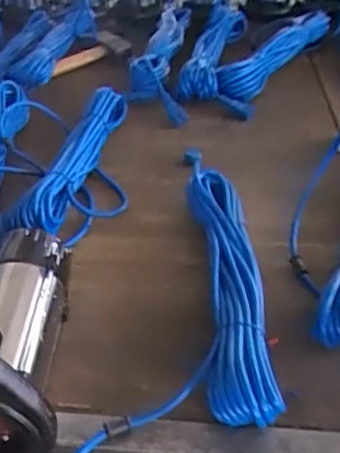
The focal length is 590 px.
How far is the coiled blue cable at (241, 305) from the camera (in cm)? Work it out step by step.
Edges: (197, 149), (250, 425)
Real span ≈ 31.6 cm
Span in pixels = √((250 − 197)² + (425 − 149)²) = 281 px
Depth = focal length × real span ÷ span in pixels = 590 × 31.6 ÷ 281 = 66.3 cm
